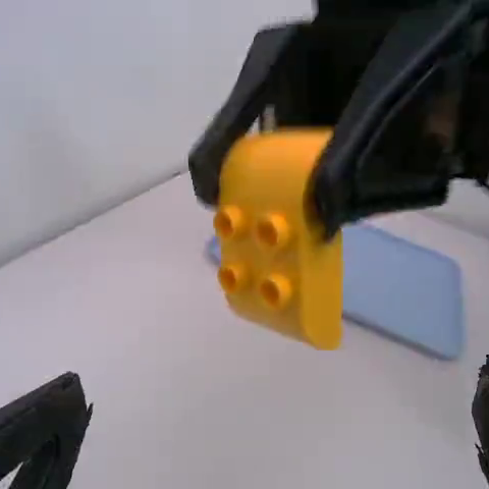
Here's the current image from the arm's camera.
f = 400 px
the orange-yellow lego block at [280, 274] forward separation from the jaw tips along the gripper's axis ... 2 centimeters
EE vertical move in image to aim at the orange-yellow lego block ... up
